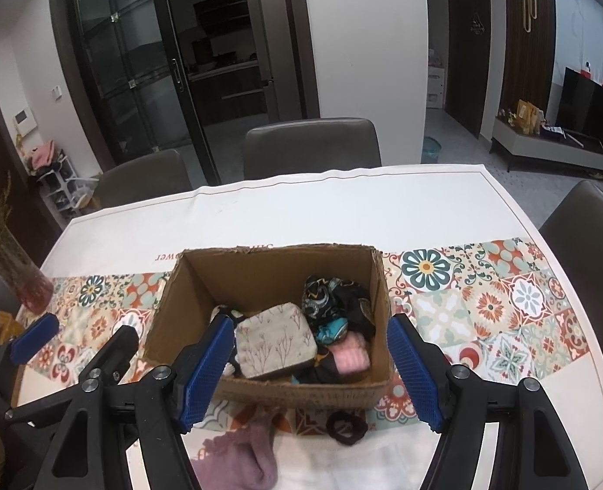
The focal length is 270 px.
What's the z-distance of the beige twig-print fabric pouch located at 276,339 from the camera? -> 30.3 centimetres
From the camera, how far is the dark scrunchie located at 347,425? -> 27.0 centimetres
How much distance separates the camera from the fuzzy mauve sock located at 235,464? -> 23.6 centimetres
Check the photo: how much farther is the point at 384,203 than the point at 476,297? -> 19.6 centimetres
